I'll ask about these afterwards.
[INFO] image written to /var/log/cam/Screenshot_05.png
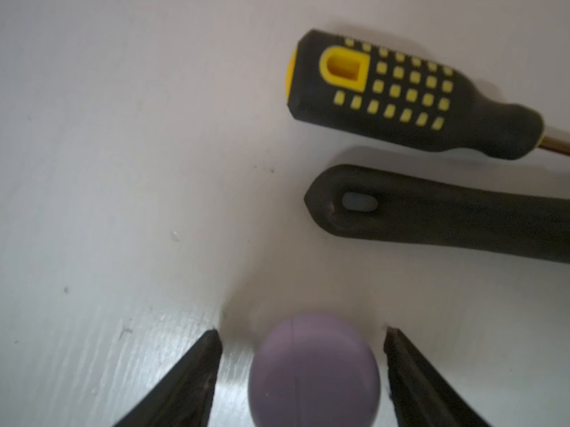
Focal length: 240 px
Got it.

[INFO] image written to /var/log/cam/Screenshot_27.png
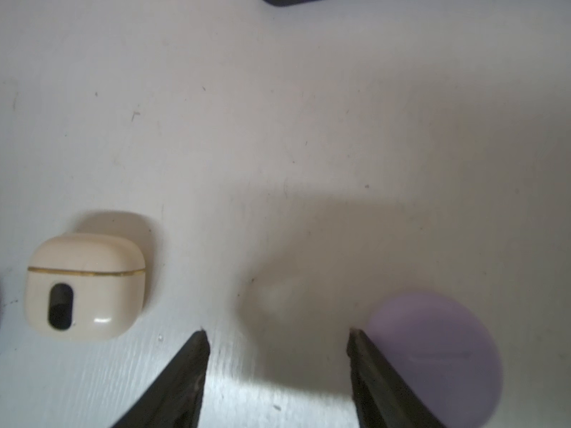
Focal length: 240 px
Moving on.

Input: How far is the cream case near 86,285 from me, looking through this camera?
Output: roughly 10.1cm
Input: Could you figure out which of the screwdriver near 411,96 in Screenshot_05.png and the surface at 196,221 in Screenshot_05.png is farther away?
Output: the surface at 196,221 in Screenshot_05.png
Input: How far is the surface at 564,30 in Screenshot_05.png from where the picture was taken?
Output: roughly 9.3cm
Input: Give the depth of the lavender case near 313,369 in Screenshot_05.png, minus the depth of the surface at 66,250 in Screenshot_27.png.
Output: -2.1cm
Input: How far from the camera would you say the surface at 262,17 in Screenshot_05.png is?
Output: roughly 9.7cm
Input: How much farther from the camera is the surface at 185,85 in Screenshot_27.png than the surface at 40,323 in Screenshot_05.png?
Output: 2.2cm
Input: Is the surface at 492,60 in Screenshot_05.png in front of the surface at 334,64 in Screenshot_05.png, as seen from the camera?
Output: nope
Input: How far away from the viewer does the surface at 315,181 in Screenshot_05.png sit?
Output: roughly 8.8cm
